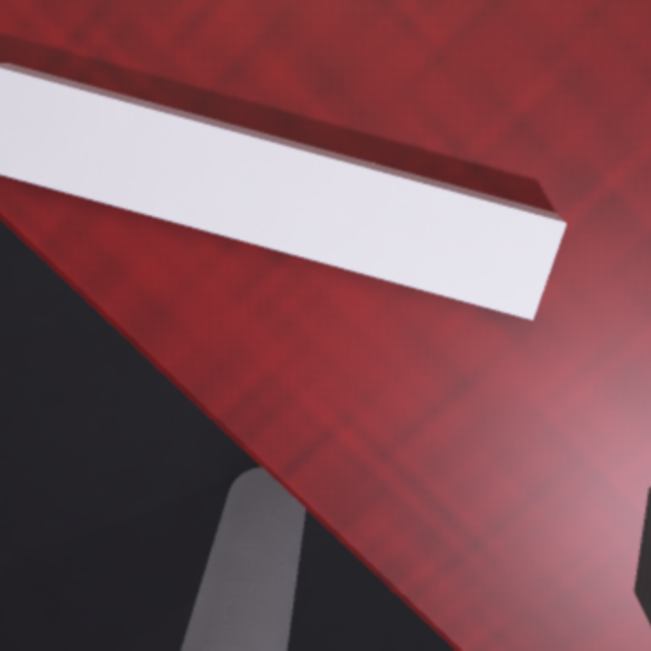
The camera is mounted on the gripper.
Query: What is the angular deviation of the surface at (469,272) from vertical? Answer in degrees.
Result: 90°
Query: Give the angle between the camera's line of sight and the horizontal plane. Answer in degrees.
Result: 73°
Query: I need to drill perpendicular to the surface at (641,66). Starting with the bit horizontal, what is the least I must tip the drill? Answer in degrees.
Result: 90°
